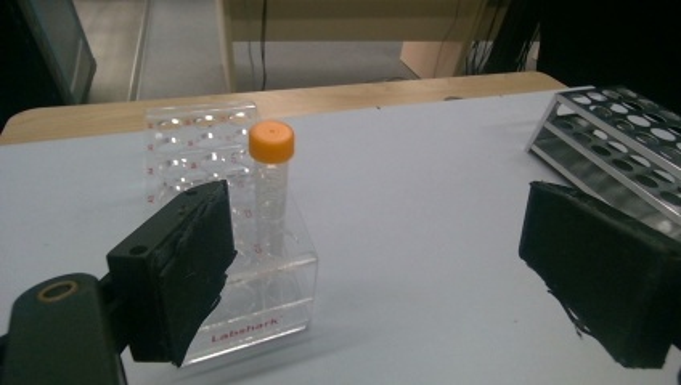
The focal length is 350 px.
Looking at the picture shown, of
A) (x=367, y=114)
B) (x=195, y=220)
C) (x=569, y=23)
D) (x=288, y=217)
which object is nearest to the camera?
(x=195, y=220)

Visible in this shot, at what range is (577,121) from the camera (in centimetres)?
36.5

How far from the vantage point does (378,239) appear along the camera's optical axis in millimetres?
277

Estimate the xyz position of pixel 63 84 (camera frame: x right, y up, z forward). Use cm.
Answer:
(-95.2, 37.4, 119.0)

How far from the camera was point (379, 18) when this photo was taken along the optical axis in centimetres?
149.7

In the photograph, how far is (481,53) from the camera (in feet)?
5.631

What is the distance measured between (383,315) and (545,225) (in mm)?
160

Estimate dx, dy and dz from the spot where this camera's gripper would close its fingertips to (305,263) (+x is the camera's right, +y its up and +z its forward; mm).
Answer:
(-26, -27, 56)

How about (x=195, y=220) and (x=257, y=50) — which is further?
(x=257, y=50)

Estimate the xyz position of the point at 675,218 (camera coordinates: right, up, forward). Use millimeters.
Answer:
(270, -21, 279)

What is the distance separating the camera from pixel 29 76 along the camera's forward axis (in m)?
1.050

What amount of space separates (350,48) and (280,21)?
3.357 ft

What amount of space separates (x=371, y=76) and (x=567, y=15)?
104.2 cm

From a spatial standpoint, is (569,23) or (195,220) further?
(569,23)

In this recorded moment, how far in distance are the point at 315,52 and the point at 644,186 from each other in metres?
2.172

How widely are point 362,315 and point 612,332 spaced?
17.0cm

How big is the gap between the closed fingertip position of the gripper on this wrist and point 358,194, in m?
0.199

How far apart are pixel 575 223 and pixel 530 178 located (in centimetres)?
31.8

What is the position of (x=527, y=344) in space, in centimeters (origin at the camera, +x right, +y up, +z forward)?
(12.3, -9.9, 22.6)

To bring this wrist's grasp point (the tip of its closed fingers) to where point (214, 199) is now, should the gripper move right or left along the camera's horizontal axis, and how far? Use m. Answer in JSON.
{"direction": "left", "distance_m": 0.040}

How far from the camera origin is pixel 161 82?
1.752 m

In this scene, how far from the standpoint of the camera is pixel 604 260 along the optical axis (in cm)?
7.2

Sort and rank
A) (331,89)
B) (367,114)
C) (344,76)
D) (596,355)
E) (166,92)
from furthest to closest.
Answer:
(344,76) → (166,92) → (331,89) → (367,114) → (596,355)

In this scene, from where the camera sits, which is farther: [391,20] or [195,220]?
[391,20]

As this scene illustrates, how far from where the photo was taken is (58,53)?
3.997 ft

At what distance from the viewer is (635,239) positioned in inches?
2.58

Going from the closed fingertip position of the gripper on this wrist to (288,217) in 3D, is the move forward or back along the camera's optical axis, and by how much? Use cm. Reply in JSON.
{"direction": "forward", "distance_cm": 7.3}
